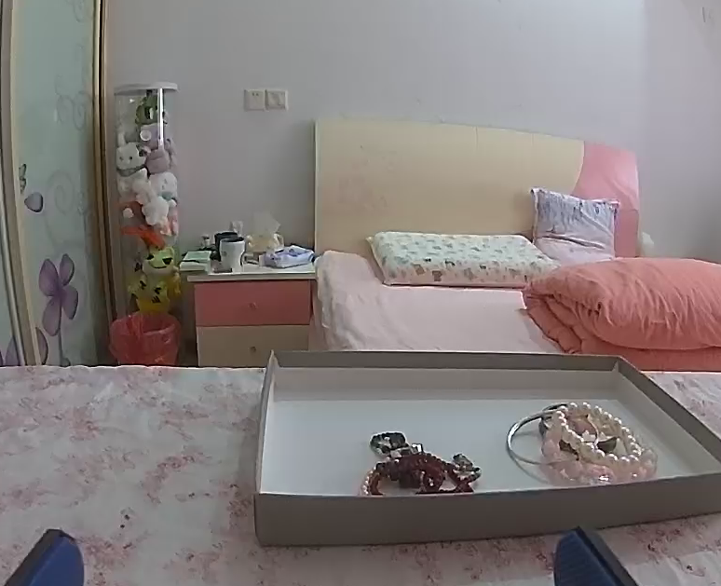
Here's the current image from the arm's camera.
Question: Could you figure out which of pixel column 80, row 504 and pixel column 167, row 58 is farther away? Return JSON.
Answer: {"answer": "pixel column 167, row 58"}

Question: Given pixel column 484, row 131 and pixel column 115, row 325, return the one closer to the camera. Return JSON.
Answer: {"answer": "pixel column 115, row 325"}

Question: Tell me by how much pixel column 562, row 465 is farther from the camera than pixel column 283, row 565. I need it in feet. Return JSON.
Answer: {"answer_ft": 0.3}

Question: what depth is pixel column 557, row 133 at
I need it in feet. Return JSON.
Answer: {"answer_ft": 8.0}

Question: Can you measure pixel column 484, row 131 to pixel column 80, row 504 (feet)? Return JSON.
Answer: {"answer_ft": 7.6}

